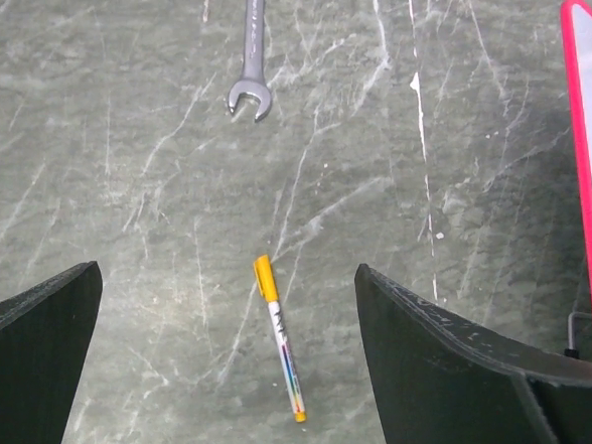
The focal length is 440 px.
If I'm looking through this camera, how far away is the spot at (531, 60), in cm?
Estimated at 50.1 centimeters.
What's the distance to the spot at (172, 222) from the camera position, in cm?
Looks like 39.5 centimeters.
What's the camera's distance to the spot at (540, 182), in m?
It's roughly 0.465 meters from the lens.
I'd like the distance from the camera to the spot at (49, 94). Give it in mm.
That's 406 millimeters.
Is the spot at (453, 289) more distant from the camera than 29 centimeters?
Yep.
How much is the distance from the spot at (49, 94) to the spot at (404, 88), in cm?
Roughly 36.1 centimeters in a straight line.
